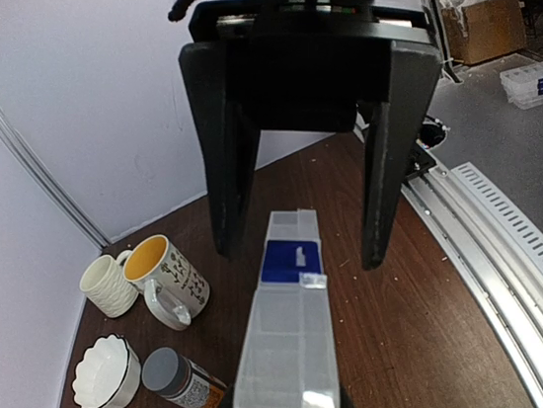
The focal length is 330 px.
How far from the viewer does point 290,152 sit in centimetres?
77.1

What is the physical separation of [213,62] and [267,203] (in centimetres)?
52.4

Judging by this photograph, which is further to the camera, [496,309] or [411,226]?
[411,226]

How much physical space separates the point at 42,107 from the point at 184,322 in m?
0.622

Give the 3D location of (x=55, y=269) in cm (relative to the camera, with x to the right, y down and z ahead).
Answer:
(-51.3, 14.6, 66.5)

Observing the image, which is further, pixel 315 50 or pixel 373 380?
pixel 373 380

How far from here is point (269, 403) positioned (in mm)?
60

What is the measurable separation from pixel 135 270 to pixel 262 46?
0.436m

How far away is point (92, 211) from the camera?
825mm

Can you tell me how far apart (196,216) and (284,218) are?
0.591 metres

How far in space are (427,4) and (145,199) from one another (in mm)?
835

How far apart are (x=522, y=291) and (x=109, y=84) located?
2.708ft

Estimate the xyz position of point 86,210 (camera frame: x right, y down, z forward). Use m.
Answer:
(-0.509, 0.012, 0.820)

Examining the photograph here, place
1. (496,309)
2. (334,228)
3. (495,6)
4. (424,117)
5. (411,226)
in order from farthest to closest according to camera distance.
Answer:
(495,6) → (334,228) → (411,226) → (496,309) → (424,117)

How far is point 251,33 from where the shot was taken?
11.6 centimetres

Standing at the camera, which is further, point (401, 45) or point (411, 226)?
point (411, 226)

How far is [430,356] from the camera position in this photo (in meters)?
0.297

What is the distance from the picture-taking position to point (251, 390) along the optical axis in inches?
2.49

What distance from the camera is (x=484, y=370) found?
0.256 meters

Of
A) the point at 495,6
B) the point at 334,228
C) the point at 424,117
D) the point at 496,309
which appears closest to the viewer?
the point at 424,117

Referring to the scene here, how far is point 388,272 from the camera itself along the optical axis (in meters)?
0.403

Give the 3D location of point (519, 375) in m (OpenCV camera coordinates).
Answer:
(0.244, 0.164, 0.232)

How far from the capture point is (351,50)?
0.116 meters
